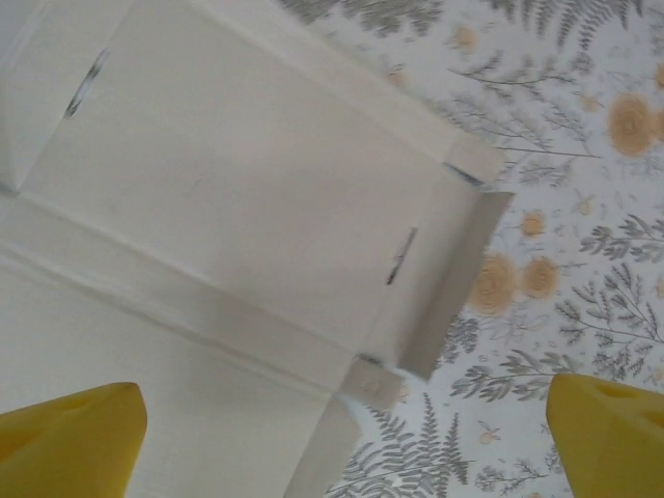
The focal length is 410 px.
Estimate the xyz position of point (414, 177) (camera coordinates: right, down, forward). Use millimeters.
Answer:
(50, -45, 255)

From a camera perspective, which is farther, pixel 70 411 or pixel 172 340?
pixel 172 340

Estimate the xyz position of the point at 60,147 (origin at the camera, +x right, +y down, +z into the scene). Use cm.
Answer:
(-13.7, -5.1, 20.0)

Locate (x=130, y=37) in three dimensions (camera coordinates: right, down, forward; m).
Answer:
(-0.107, -0.110, 0.208)

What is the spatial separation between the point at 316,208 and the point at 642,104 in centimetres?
27.3

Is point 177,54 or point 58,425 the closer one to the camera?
point 58,425

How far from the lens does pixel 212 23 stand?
0.720ft

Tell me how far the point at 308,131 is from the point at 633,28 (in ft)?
0.89

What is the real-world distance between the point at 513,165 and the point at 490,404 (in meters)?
0.16

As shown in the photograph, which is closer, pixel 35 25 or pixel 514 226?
pixel 35 25

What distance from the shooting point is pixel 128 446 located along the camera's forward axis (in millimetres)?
89

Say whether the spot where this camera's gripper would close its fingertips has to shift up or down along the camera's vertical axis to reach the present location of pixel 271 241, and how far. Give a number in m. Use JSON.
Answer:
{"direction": "up", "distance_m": 0.039}

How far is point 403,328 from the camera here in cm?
25.3

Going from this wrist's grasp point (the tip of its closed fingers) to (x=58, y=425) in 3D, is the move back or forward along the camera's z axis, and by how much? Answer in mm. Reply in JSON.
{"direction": "back", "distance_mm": 22}

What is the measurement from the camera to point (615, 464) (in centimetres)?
7.2

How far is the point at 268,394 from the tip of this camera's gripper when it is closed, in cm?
15.0

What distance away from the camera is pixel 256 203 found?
8.94 inches

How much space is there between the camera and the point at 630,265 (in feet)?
1.01

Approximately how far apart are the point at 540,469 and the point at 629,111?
0.899 ft

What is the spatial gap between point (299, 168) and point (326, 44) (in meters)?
0.08

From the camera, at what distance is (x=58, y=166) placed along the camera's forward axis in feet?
0.66

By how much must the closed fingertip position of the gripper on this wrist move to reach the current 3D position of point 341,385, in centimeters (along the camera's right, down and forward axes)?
(0.2, 4.7, 14.9)

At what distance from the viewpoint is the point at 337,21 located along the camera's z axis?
0.785 feet

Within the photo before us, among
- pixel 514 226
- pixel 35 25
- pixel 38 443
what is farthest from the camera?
pixel 514 226

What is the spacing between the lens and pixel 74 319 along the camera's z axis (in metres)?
0.20

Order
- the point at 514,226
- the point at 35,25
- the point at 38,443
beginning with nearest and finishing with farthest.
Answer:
1. the point at 38,443
2. the point at 35,25
3. the point at 514,226

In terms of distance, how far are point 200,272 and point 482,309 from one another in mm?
181
